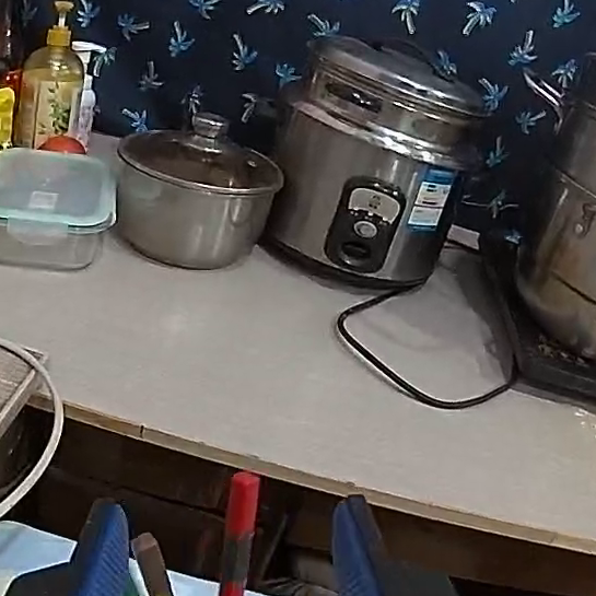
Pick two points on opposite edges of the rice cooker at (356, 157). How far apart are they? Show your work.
Physical span ~ 22.0 cm
Endpoints: (280, 129), (458, 195)
Span in pixels = sqrt((458 - 280)**2 + (195 - 129)**2) = 190 px
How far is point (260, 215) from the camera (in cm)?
74.4
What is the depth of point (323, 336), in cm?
69.0
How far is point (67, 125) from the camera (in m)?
0.850
